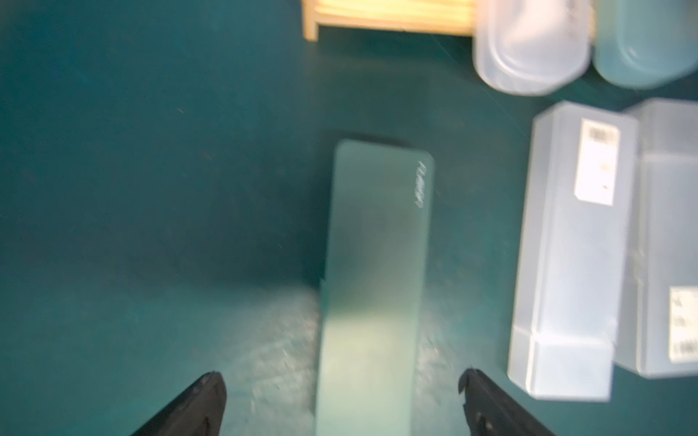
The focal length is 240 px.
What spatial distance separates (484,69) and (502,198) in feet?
0.300

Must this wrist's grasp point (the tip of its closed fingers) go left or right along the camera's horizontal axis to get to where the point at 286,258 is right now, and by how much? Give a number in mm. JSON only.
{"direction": "left", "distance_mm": 44}

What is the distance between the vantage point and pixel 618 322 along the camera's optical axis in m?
0.214

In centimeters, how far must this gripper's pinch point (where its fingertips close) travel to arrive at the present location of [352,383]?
9.2

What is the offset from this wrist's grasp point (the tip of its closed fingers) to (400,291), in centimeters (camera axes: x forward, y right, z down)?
(7.5, 3.7, -1.0)

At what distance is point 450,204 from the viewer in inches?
7.66

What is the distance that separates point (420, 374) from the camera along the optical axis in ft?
0.640

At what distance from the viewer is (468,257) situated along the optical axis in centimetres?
19.7

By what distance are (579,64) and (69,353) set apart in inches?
15.37

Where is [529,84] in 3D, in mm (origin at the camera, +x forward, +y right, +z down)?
(171, 129, -95)

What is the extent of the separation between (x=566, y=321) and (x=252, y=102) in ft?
0.927

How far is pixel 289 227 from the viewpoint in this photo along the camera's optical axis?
18.0 centimetres

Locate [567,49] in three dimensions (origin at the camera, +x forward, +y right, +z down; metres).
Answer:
(0.166, 0.151, -0.115)

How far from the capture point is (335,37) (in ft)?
0.593

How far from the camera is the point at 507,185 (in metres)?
0.200

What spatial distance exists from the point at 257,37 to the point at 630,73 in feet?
0.914

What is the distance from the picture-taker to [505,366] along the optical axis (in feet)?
0.667

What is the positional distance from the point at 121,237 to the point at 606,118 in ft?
1.185

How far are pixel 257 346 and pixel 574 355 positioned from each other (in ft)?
0.805

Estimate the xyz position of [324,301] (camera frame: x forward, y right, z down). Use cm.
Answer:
(16.6, -1.5, 4.6)

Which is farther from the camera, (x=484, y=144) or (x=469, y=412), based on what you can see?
(x=484, y=144)

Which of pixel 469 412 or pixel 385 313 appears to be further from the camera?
pixel 385 313

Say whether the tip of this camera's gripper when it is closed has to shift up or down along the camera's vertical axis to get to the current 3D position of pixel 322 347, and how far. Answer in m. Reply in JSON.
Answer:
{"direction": "down", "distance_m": 0.026}

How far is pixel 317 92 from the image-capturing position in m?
0.180
